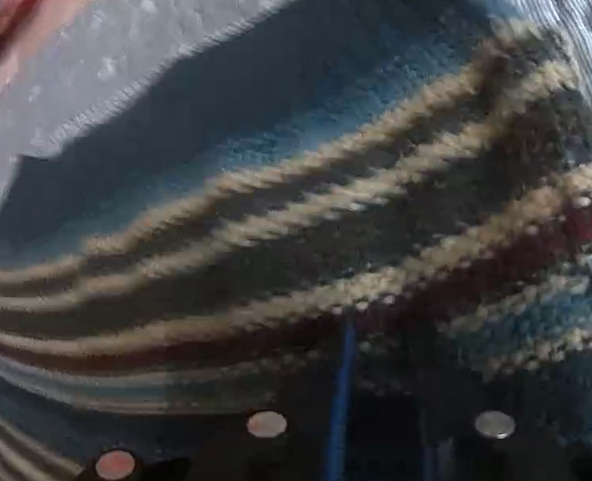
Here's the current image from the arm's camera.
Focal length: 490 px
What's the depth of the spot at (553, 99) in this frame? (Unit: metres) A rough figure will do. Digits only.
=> 0.09
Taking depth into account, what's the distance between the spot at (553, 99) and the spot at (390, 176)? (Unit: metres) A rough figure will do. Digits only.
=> 0.05
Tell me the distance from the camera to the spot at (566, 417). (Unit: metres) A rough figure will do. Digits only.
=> 0.08
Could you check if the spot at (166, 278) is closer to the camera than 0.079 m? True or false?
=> false
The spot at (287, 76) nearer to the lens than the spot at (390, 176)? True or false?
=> false
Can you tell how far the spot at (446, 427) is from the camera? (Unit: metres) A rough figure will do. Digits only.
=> 0.08
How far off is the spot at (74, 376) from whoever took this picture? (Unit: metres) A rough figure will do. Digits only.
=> 0.22
